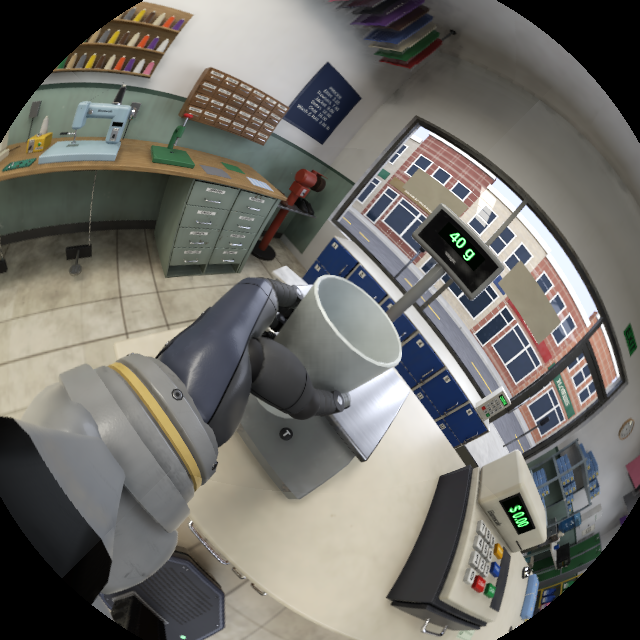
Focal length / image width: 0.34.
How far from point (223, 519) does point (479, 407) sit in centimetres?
206.5

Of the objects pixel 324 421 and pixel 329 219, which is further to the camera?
pixel 329 219

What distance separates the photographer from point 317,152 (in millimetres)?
2084

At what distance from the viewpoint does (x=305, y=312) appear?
0.471 ft

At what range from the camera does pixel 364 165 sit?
6.977 feet

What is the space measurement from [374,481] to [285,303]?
401 mm

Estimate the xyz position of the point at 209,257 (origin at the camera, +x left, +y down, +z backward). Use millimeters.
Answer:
(898, -508, -1587)

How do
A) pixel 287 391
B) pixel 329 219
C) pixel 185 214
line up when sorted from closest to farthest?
pixel 287 391 < pixel 185 214 < pixel 329 219

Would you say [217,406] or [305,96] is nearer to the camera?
[217,406]

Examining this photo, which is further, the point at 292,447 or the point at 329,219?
the point at 329,219

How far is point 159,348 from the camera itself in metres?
0.283

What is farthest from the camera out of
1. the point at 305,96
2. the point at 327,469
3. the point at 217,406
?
the point at 305,96

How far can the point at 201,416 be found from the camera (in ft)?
0.202

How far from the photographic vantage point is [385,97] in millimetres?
1652

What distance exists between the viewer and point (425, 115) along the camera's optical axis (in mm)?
1527

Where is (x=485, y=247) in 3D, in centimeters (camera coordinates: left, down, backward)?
(-30.5, -13.4, -31.0)

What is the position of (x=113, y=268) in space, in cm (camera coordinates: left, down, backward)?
(156.6, -39.1, -111.4)

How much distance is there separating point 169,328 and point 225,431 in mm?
1482

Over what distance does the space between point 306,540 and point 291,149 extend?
2.749 m

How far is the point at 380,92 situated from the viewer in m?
1.561

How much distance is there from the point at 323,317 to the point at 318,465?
9.11 inches

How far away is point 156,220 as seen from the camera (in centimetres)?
157.1

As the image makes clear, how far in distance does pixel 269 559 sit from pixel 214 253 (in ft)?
5.995
